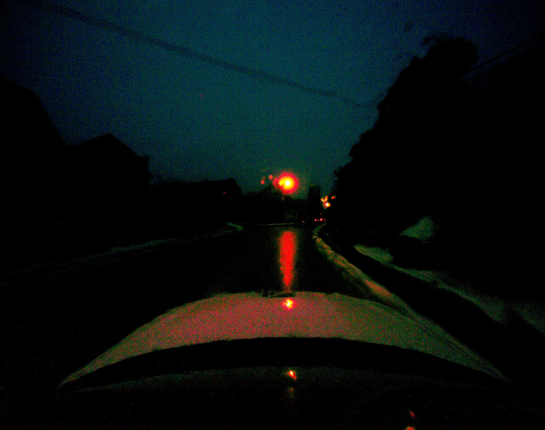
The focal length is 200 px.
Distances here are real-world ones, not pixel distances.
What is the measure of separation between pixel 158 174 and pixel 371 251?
12.7 meters

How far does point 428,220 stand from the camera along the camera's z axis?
4661mm

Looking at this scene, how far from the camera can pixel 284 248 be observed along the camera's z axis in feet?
31.9

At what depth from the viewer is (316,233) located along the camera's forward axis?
55.5ft

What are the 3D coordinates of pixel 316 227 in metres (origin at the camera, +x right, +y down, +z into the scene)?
(5.20, 1.76, 26.68)

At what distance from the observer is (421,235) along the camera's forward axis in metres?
5.64

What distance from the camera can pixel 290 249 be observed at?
9386 millimetres

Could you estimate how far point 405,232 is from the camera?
6.29m

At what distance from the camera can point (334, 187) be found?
12257mm

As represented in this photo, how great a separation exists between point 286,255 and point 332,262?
6.19 feet

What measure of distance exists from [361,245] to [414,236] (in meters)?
3.70

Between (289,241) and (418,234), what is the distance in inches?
302

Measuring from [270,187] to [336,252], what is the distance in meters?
45.6

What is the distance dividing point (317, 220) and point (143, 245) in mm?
40636

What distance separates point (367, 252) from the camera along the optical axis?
27.1 ft

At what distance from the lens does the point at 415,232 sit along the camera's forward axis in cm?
590

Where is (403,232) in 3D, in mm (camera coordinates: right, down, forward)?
(3976, 584, 6378)

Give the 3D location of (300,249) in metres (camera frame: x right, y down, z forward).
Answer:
(1.13, 1.65, 9.48)
